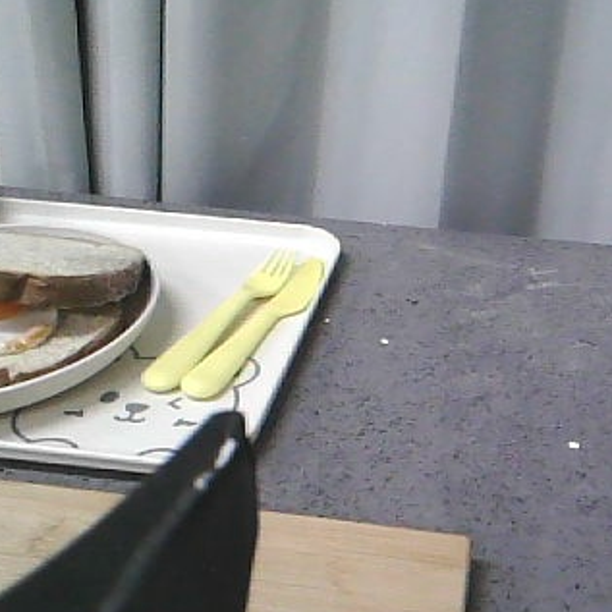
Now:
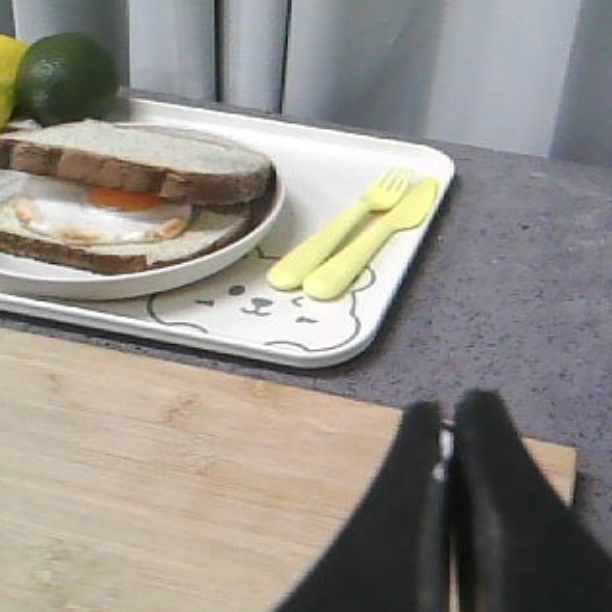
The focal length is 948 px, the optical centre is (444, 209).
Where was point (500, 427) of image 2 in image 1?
on the gripper
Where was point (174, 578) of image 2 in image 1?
out of view
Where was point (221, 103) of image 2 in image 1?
[95, 194]
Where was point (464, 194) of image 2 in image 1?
[352, 272]
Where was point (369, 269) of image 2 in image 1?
[253, 361]
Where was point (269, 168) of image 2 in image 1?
[141, 263]
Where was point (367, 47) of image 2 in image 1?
[246, 128]
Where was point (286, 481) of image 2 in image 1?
hidden
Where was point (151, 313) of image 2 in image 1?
[15, 431]
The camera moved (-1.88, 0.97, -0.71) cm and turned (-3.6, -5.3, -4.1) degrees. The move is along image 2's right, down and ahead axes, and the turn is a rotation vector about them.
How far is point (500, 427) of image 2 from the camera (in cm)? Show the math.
In image 1: it moves with the camera, so can't triangulate
Depth by eye ~ 10.4 cm
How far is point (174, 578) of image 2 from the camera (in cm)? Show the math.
In image 1: out of view, so can't triangulate
Depth by eye ~ 34.1 cm
